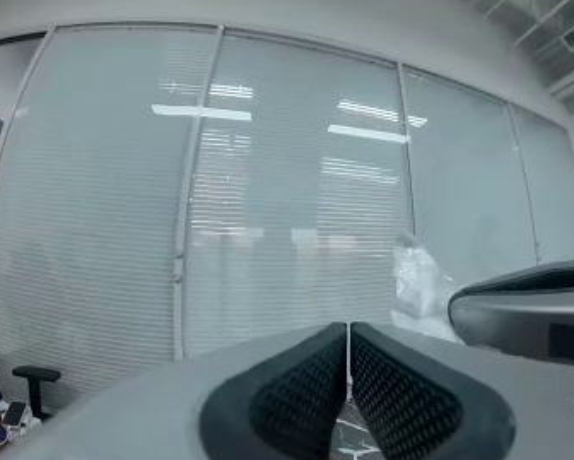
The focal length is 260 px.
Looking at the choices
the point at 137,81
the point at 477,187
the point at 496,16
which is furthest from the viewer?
the point at 496,16

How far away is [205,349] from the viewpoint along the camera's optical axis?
1033 millimetres

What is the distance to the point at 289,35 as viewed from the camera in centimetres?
117.3

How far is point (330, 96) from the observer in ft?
3.929

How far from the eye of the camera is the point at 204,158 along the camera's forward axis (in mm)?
1105

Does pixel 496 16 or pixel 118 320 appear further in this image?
pixel 496 16

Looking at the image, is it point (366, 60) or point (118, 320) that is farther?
point (366, 60)

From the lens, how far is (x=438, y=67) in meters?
1.293

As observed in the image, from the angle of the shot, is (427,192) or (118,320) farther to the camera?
(427,192)

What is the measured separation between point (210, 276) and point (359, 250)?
644 millimetres

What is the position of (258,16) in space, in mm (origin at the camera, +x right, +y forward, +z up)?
(-217, 1192, 1188)

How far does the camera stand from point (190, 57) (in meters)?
1.138

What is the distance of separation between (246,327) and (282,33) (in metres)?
1.455

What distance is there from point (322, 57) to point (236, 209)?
0.945 m

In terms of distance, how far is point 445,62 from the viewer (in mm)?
1308

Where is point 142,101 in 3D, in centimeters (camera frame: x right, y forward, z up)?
(-70.1, 109.0, 57.2)

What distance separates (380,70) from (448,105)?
1.640 ft

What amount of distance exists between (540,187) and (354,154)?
1.535m

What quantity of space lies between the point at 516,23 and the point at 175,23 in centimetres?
294.1

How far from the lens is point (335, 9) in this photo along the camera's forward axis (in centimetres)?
125.3

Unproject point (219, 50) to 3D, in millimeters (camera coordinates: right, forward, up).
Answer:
(-388, 1160, 905)

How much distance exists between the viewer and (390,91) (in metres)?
1.242

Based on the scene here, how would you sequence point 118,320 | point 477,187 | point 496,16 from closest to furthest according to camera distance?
point 118,320 < point 477,187 < point 496,16
